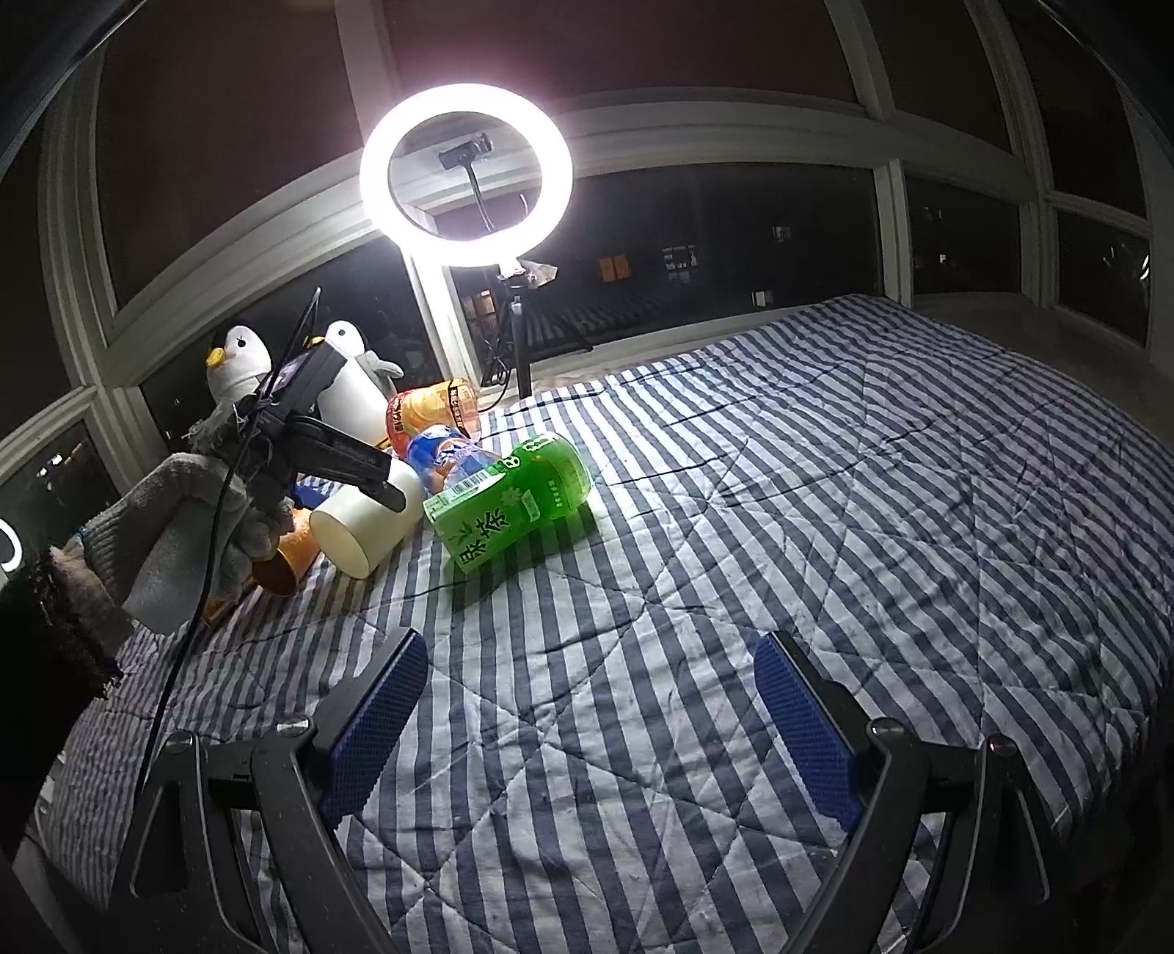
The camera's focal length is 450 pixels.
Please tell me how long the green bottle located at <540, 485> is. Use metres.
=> 0.116m
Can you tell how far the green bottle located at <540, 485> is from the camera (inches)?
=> 12.8in
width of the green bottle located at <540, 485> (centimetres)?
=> 5.7cm
